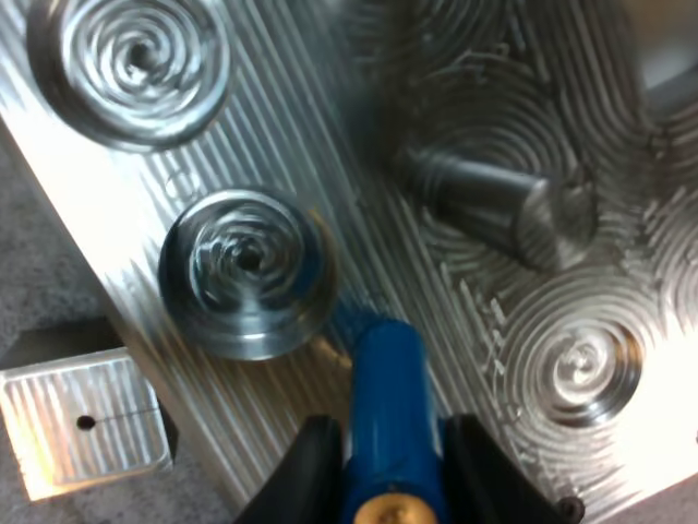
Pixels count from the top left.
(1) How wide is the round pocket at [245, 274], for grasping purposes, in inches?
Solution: 1.6 inches
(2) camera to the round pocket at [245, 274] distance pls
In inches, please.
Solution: 6.2 inches
